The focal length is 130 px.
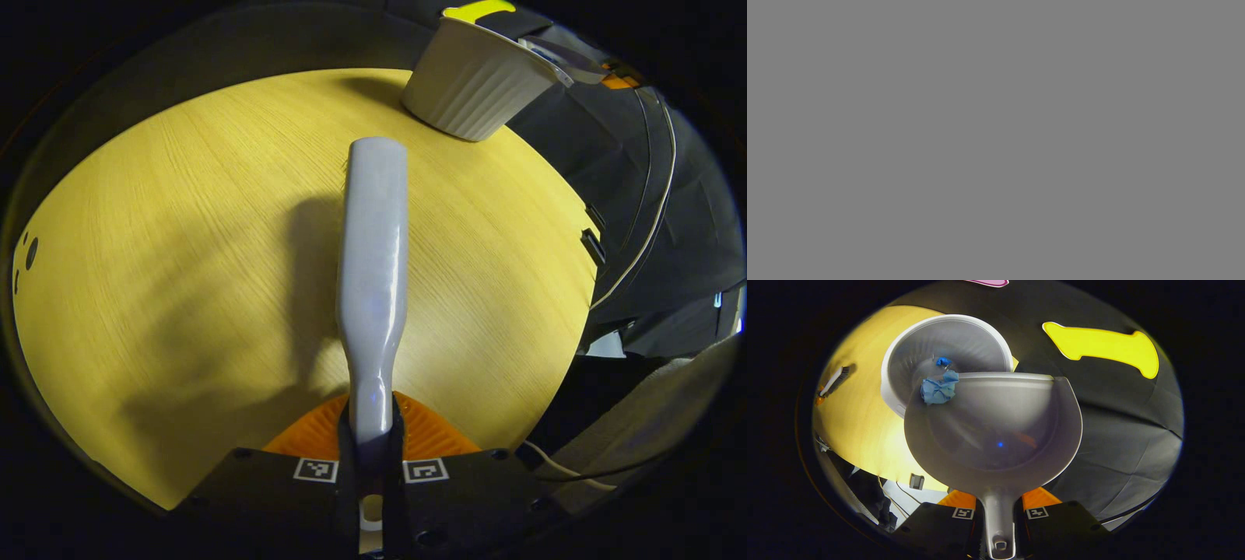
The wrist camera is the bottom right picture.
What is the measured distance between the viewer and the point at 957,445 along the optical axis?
0.14 meters

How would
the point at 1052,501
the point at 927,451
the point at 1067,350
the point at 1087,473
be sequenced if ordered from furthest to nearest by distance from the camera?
the point at 1087,473, the point at 1067,350, the point at 927,451, the point at 1052,501

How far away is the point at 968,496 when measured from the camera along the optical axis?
8.7 centimetres

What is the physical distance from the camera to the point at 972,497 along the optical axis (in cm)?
8.5

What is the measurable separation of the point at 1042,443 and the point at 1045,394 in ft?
0.23

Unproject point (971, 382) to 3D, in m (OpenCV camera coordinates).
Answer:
(-0.034, -0.060, 0.152)

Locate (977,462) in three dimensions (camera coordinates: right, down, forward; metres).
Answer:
(-0.023, 0.053, 0.138)

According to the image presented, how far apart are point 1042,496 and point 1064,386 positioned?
15.1 centimetres

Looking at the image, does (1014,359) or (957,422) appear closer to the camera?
(957,422)

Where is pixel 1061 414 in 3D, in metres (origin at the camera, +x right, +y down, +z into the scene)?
(0.084, -0.012, 0.145)

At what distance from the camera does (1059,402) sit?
0.15m

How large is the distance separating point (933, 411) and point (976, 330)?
0.21m

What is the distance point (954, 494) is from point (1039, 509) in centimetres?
7.2

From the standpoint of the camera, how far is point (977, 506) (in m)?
0.07

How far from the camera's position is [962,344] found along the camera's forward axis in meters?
0.23

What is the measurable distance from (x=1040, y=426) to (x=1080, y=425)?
52mm

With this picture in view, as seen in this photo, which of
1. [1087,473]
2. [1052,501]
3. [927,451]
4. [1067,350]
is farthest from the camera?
[1087,473]

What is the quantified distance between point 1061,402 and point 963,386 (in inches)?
5.16

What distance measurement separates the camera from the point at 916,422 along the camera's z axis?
0.394 feet

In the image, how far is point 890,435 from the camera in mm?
261

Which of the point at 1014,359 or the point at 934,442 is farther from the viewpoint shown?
the point at 1014,359

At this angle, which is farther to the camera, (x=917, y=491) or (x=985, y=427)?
(x=917, y=491)

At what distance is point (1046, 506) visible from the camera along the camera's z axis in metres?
0.06
